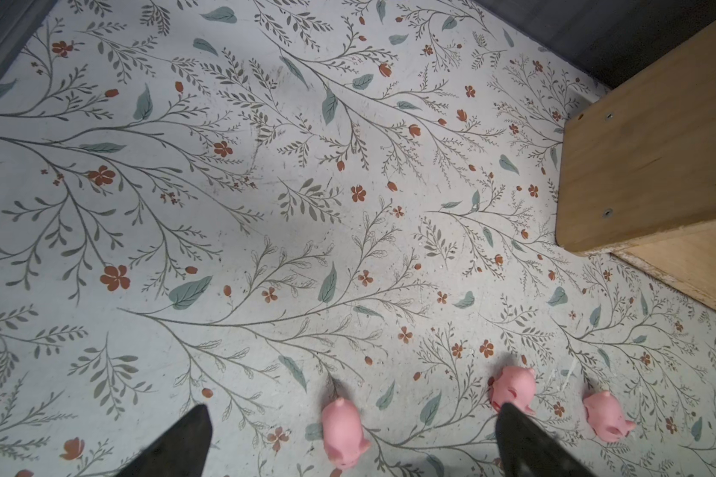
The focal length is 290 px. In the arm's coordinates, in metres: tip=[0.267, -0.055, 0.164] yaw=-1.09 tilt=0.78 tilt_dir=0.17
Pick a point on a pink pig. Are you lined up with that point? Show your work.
Pink pig: pixel (345, 443)
Going straight down, the gripper lands at: (295, 374)
Gap right in the picture ≈ 0.035 m
Gap up in the picture ≈ -0.044 m
Picture right, in the arm's axes = (cos(yaw), sin(yaw)) = (cos(-1.09), sin(-1.09)) = (0.462, -0.887)
Picture up, in the arm's axes = (-sin(yaw), cos(yaw)) = (0.887, 0.462)
Move = gap right × picture right + gap up × picture up = 0.035 × (0.462, -0.887) + (-0.044) × (0.887, 0.462) = (-0.023, -0.051) m
New position = tip + move = (0.267, -0.055) + (-0.023, -0.051) = (0.244, -0.106) m
Length of the move = √((-0.023)² + (-0.051)²) = 0.056 m
Lined up (within 0.02 m)? 0.056 ≥ 0.02, so no
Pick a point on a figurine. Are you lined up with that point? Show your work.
Figurine: pixel (513, 388)
Going straight down, the gripper lands at: (295, 374)
Gap right in the picture ≈ 0.197 m
Gap up in the picture ≈ -0.017 m
Picture right, in the arm's axes = (cos(yaw), sin(yaw)) = (cos(-1.09), sin(-1.09)) = (0.462, -0.887)
Picture up, in the arm's axes = (-sin(yaw), cos(yaw)) = (0.887, 0.462)
Move = gap right × picture right + gap up × picture up = 0.197 × (0.462, -0.887) + (-0.017) × (0.887, 0.462) = (0.076, -0.183) m
New position = tip + move = (0.267, -0.055) + (0.076, -0.183) = (0.343, -0.238) m
Length of the move = √(0.076² + (-0.183)²) = 0.198 m
Lined up (within 0.02 m)? 0.198 ≥ 0.02, so no
